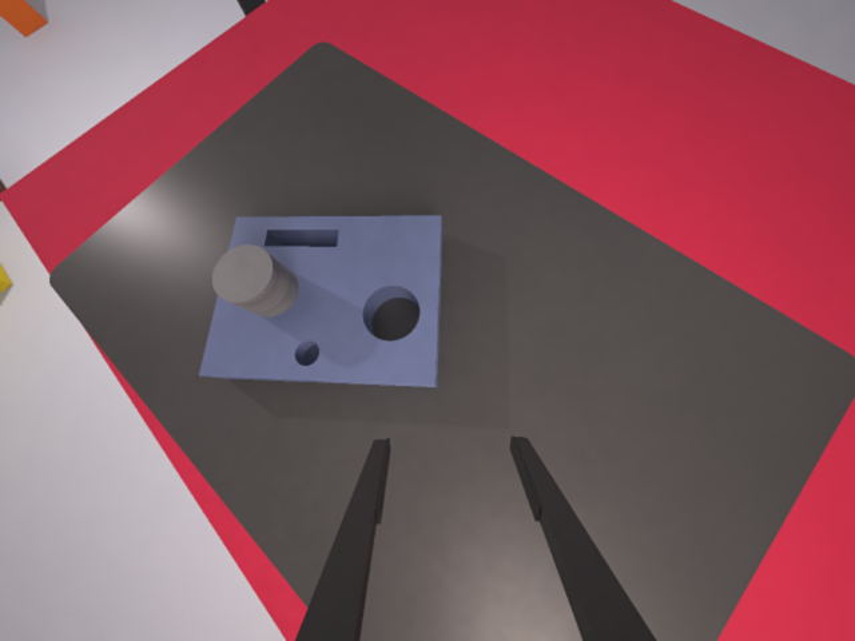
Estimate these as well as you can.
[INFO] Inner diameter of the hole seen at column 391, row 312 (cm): 5.0
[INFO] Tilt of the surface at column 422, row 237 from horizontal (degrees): 0
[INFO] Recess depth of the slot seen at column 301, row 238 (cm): 2.7
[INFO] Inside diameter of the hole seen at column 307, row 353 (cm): 2.2
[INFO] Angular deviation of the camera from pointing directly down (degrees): 16
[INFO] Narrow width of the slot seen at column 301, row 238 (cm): 1.8
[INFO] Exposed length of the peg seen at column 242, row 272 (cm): 4.1
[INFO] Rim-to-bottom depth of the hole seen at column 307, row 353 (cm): 1.7
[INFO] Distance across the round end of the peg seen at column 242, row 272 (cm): 4.9
